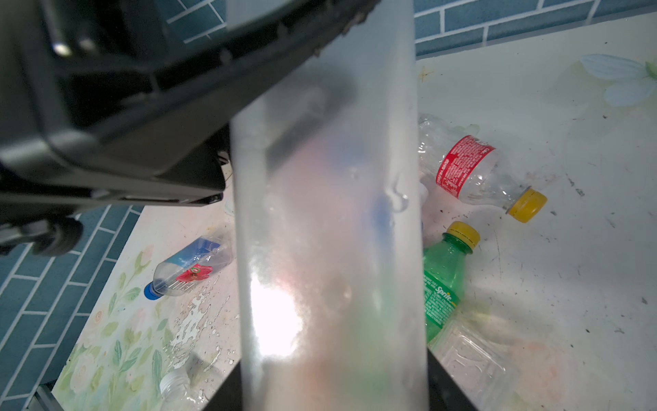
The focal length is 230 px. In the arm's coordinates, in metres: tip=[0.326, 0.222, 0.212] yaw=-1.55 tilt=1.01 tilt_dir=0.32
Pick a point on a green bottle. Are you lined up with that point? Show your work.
Green bottle: pixel (446, 256)
Spot straight below the gripper: (408, 343)
Error right in the image ≈ 0.054 m
Error up in the image ≈ 0.074 m
Image right, in the arm's axes = (cos(yaw), sin(yaw)) = (cos(-1.55), sin(-1.55)) = (0.021, -1.000)
Image up, in the arm's axes = (-sin(yaw), cos(yaw)) = (1.000, 0.021)
Move = error right × image right + error up × image up = 0.054 × (0.021, -1.000) + 0.074 × (1.000, 0.021) = (0.075, -0.052) m
Goal = tip + move = (0.326, 0.222) + (0.075, -0.052) = (0.401, 0.170) m
Distance to move = √(0.075² + (-0.052)²) = 0.091 m
Lined up (within 0.02 m)? 0.091 ≥ 0.02, so no
